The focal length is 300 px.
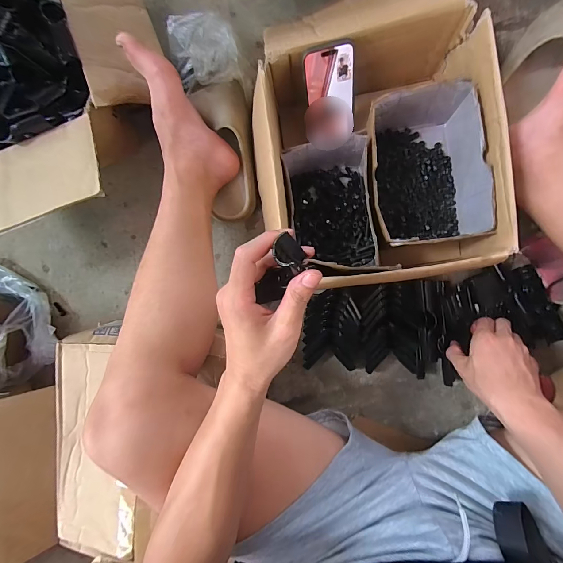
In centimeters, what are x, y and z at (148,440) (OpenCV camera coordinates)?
(-14.2, 16.9, 32.4)

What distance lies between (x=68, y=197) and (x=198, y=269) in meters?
0.198

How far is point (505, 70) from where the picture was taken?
1.522 feet

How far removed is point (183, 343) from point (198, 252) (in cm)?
12.6

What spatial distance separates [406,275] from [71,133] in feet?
1.652

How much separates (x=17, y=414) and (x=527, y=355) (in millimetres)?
773

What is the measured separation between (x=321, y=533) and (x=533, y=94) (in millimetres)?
677

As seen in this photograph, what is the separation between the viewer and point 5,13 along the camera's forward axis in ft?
1.298

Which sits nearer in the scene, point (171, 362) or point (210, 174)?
point (171, 362)

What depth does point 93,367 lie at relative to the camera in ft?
1.479

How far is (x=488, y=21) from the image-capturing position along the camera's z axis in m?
0.383

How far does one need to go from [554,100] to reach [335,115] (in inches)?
11.25

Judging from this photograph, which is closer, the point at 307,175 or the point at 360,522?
the point at 360,522

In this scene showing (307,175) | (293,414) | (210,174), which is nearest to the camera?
(293,414)

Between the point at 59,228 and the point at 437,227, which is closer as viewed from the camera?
the point at 437,227

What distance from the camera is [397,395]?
53.2cm

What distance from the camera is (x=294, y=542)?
0.356m

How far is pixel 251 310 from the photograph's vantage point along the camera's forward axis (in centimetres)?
25.8

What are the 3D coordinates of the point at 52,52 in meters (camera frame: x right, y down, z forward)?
(-0.321, -0.321, 0.426)

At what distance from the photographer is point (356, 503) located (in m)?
0.378

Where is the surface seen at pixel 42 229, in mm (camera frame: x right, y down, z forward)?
(-462, -100, 589)

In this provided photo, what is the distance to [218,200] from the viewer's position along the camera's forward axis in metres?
0.521

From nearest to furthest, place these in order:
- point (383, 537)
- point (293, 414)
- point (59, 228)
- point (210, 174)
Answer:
point (383, 537) → point (293, 414) → point (210, 174) → point (59, 228)
